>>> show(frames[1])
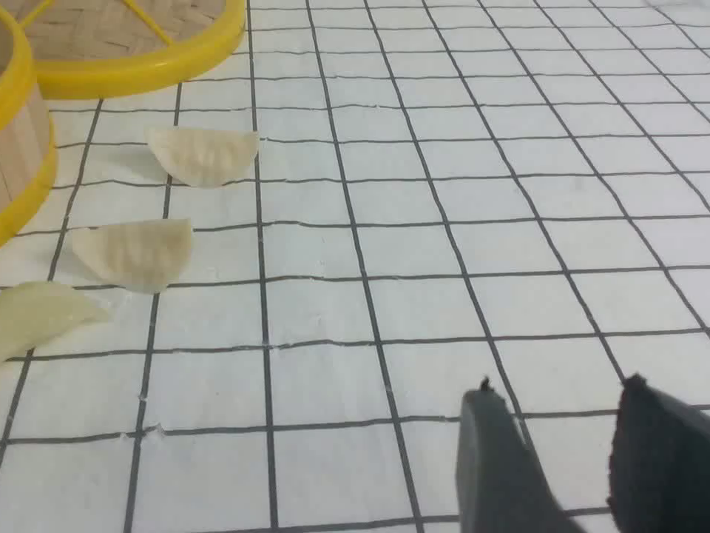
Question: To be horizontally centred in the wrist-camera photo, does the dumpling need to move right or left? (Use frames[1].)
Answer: right

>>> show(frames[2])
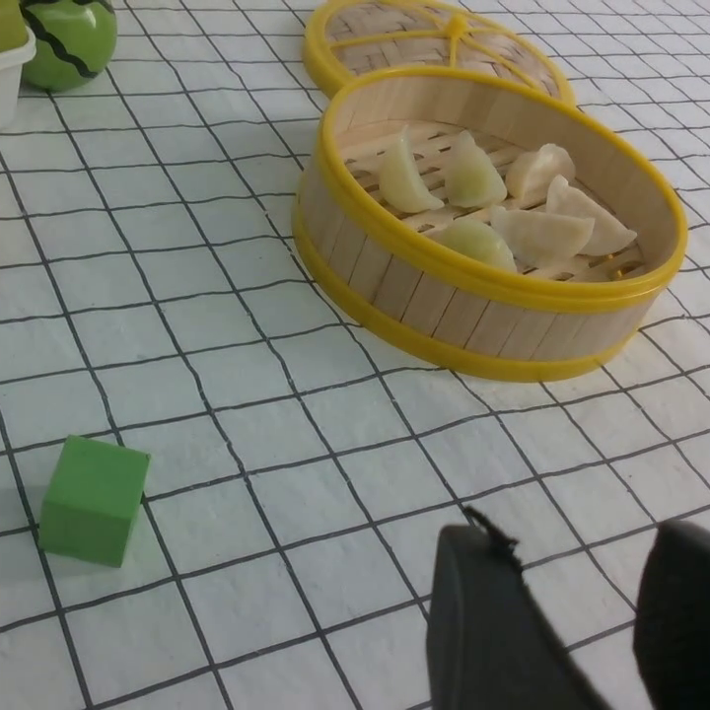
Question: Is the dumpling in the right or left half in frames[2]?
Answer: right

